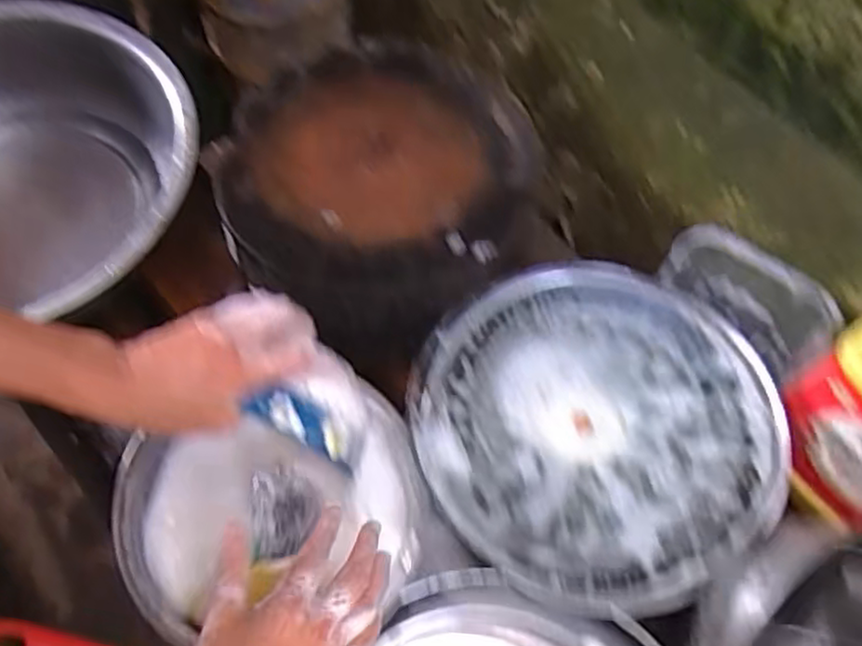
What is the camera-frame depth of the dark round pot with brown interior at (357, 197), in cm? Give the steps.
Opposite edges: (258, 87), (492, 280)
Real size parallel to the image plane ~ 25.8 cm
Size in pixels = sqrt((492 - 258)**2 + (280 - 87)**2) = 303 px
Focal length ~ 710 px
Depth = focal length * real size / size in pixels = 710 * 25.8 / 303 = 60.5 cm
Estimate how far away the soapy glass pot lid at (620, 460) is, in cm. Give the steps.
Opposite edges: (410, 433), (788, 433)
Real size parallel to the image plane ~ 28.1 cm
Size in pixels = 788 - 410 = 378 px
Depth = focal length * real size / size in pixels = 710 * 28.1 / 378 = 52.8 cm
